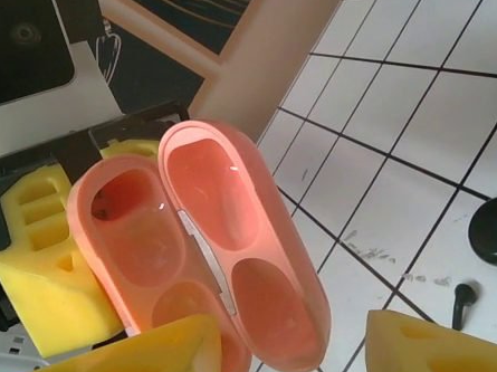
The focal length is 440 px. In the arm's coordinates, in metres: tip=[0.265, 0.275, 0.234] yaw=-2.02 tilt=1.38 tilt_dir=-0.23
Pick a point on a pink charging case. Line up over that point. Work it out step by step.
Pink charging case: pixel (183, 237)
Where the gripper would land: (293, 335)
Gap right in the image ≈ -0.010 m
Gap up in the image ≈ 0.021 m
Image right, in the arm's axes = (cos(yaw), sin(yaw)) = (cos(-2.02), sin(-2.02)) = (-0.434, -0.901)
Image up, in the arm's axes = (-sin(yaw), cos(yaw)) = (0.901, -0.434)
Move = gap right × image right + gap up × image up = -0.010 × (-0.434, -0.901) + 0.021 × (0.901, -0.434) = (0.023, 0.000) m
Target = tip + move = (0.265, 0.275) + (0.023, 0.000) = (0.288, 0.275) m
Distance to move = √(0.023² + 0.000²) = 0.023 m
Lined up already (within 0.02 m)? 0.023 ≥ 0.02, so no
